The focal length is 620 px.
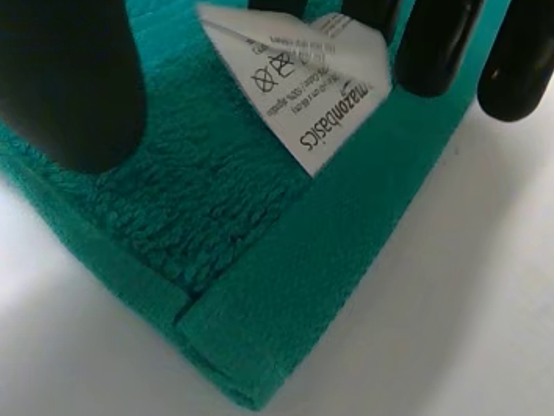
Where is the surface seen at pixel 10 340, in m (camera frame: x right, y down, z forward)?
(-0.045, 0.022, 0.109)

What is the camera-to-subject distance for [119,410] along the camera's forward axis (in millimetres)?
105

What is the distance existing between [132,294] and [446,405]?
61mm

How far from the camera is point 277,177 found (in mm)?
132

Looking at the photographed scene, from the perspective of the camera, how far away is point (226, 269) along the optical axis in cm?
11.8

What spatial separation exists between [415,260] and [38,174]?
0.079 meters

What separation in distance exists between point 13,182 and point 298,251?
0.192 feet

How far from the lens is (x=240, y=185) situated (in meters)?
0.130

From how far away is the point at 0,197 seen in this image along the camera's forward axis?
12.3 centimetres

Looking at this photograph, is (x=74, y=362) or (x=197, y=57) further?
(x=197, y=57)

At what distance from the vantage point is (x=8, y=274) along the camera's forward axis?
0.378 feet

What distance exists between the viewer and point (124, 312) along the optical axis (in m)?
0.115

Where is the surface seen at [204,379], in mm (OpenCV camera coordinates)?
(-12, 29, 111)

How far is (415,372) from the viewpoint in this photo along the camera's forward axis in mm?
119

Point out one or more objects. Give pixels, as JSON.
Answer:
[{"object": "white label", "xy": [310, 88]}]
